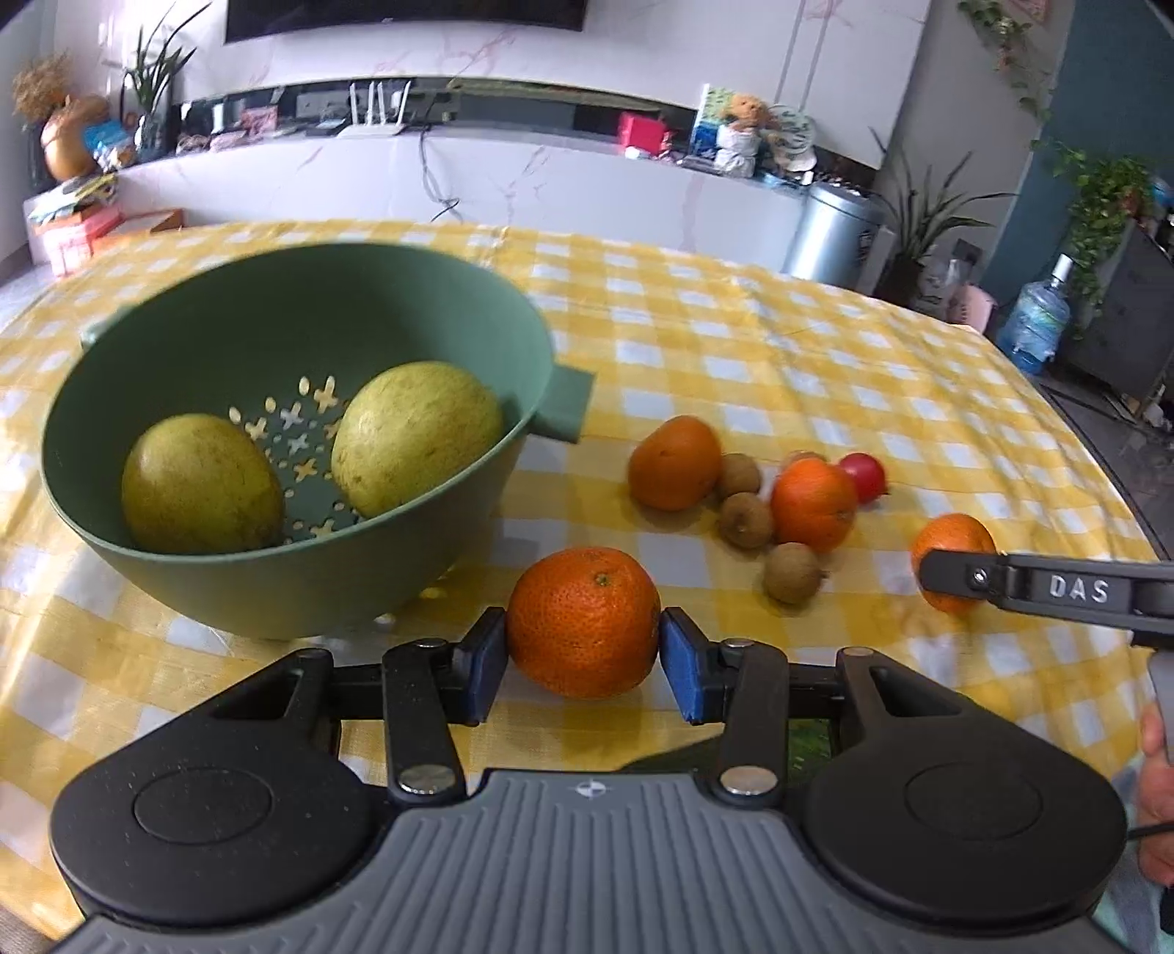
> A scan reads the image's pixels row by row starting from the top. Which does it reach first, the yellow-green fruit at pixel <422, 422> or the orange at pixel <585, 610>?
The yellow-green fruit.
> Cropping slivers off the image's upper edge, which object is lost sooner, the orange at pixel <585, 610> or the yellow-green fruit at pixel <422, 422>?
The yellow-green fruit.
> Which side of the image centre has room free of the green bowl at pixel <266, 343>, left or right?
Right.
